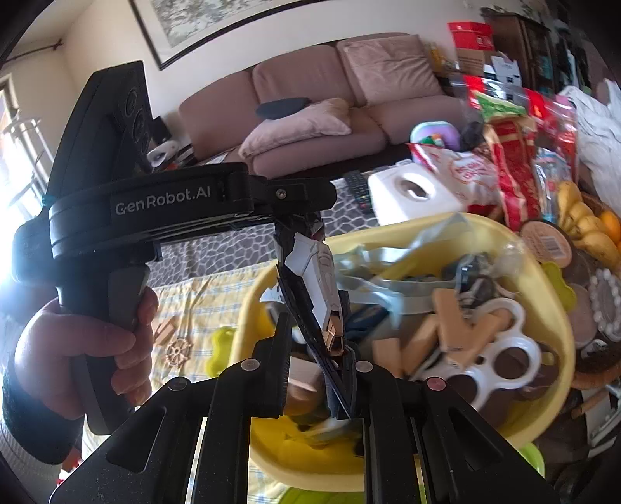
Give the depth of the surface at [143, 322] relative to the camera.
I'd estimate 9.4 centimeters.
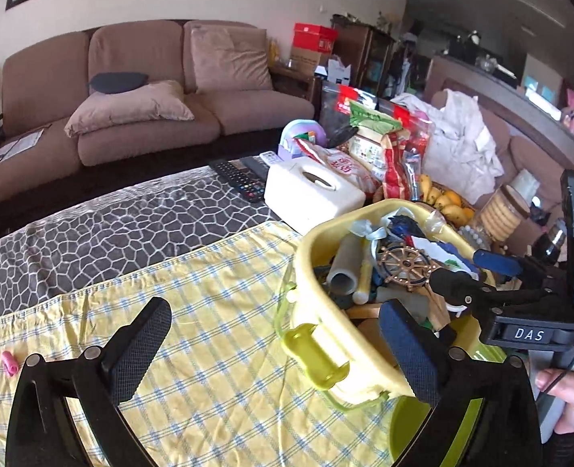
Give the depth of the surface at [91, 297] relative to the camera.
I'd estimate 27.5 centimeters.
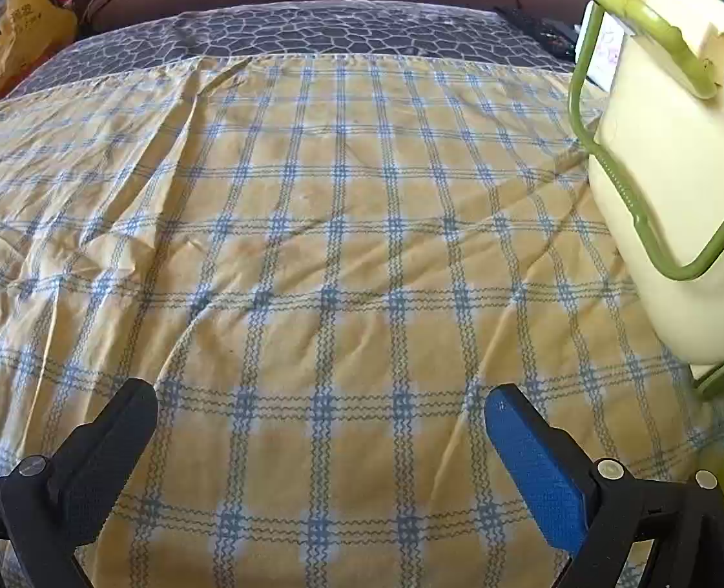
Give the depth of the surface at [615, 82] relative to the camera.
I'd estimate 15.7 centimeters.
